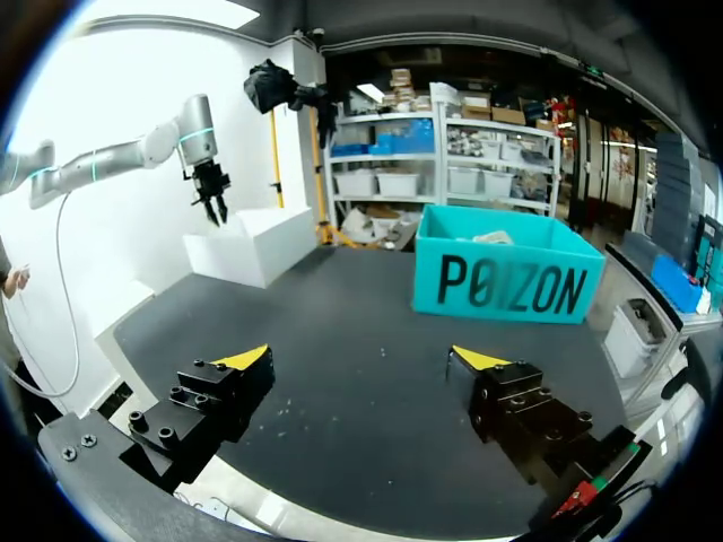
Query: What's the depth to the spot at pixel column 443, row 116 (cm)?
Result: Roughly 178.5 cm
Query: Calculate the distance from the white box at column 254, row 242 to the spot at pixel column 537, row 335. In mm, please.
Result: Roughly 649 mm
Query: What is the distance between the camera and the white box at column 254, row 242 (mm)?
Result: Roughly 535 mm
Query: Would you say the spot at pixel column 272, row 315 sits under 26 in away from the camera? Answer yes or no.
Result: Yes
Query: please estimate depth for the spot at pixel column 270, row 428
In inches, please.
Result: Roughly 9.8 in
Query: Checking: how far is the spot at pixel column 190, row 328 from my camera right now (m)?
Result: Roughly 0.439 m
